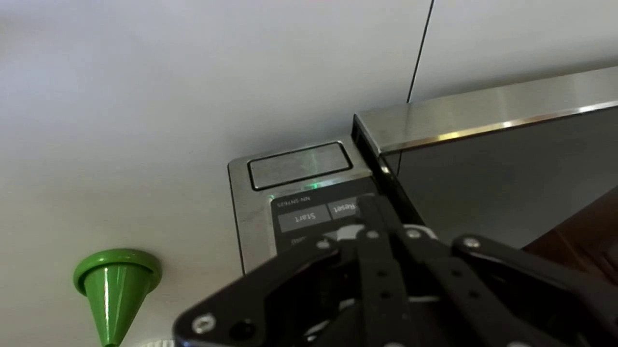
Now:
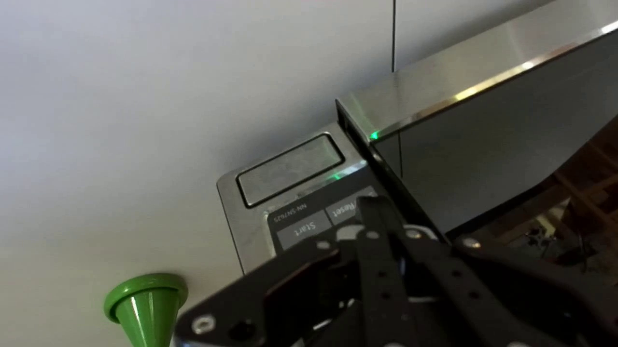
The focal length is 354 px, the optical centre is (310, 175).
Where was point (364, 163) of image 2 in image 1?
[370, 172]
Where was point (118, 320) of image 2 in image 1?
[84, 290]
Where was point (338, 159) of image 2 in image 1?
[346, 165]
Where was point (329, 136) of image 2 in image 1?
[341, 144]
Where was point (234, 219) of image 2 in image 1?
[239, 197]
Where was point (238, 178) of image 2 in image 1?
[250, 163]
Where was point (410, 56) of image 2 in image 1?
[424, 95]
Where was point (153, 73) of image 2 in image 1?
[201, 48]
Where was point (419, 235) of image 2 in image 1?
on the gripper
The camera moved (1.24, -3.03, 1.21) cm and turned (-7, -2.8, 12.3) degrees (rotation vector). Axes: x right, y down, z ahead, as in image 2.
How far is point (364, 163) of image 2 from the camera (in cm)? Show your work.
Same point in image 1: (370, 172)
Lens distortion: small
Without the rotation = (370, 172) rotated by (7, 2.8, -12.3) degrees = (382, 114)
Parallax in y = 114 - 163 = -49 px
Pixels from centre = 114 - 175 = -61 px
Depth = (focal length × move down - pixels from centre × move ahead) / parallax = (354 × (-3.03) - (-61) × 1.21) / (-49) = (-1072.62 - (-73.81)) / (-49) = -998.81 / (-49) = 20.4 cm
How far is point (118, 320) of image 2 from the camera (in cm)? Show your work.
Same point in image 1: (84, 290)
Lens distortion: small
Without the rotation = (84, 290) rotated by (7, 2.8, -12.3) degrees = (138, 282)
Parallax in y = 282 - 320 = -38 px
Pixels from centre = 282 - 175 = 107 px
Depth = (focal length × move down - pixels from centre × move ahead) / parallax = (354 × (-3.03) - 107 × 1.21) / (-38) = (-1072.62 - 129.47) / (-38) = -1202.09 / (-38) = 31.6 cm
